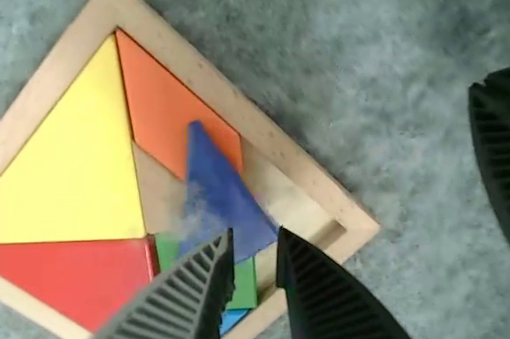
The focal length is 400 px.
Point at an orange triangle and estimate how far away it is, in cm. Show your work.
Position in the image: (168, 107)
Opposite edges: (138, 146), (188, 90)
Apparent size = √((188 - 138)² + (146 - 90)²) = 75 px
Physical size ≈ 2.5 cm
Depth = focal length × physical size / apparent size = 400 × 2.5 / 75 = 13.3 cm
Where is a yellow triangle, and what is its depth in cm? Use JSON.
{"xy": [76, 168], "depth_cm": 13.1}
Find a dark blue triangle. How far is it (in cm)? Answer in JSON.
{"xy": [216, 190], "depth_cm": 13.4}
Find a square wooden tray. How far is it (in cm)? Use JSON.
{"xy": [300, 163], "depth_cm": 13.6}
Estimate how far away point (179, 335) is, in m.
0.083
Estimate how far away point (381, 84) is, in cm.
12.6
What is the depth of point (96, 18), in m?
0.110
